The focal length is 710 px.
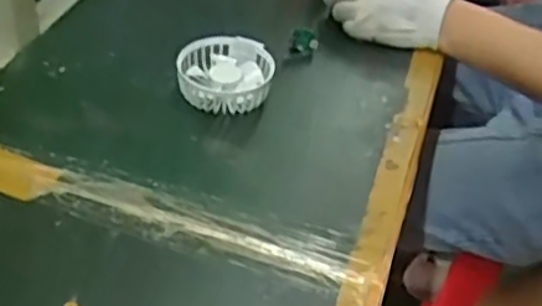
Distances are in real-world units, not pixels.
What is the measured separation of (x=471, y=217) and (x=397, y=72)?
21.9 centimetres

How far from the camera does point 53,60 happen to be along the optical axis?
69.8 cm

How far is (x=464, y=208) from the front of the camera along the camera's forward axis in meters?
0.857

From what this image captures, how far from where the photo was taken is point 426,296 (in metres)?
1.219

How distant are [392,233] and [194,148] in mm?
186

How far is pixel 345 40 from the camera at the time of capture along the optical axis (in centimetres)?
78.6

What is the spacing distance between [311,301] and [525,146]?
1.525ft

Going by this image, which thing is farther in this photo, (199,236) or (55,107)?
(55,107)

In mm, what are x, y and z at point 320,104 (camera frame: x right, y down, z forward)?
(48, -47, 699)

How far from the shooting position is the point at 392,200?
1.968 ft

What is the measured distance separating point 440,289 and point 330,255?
2.376ft

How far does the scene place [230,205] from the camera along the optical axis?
57.4 centimetres

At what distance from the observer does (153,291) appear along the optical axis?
19.99 inches

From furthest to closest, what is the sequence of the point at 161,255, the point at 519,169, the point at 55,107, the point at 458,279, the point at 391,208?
the point at 458,279
the point at 519,169
the point at 55,107
the point at 391,208
the point at 161,255

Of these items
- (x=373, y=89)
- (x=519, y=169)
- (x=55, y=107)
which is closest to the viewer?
(x=55, y=107)

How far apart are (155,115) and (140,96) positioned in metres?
0.033

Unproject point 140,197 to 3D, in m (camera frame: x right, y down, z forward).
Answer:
(-0.105, 0.036, 0.570)

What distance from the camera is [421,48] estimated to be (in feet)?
2.554

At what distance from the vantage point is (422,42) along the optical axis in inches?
30.48

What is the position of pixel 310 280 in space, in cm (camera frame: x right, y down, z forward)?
(2.9, 9.4, 52.7)

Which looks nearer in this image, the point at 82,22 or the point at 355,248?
the point at 355,248

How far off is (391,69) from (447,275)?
1.813 ft

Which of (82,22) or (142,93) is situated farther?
(82,22)
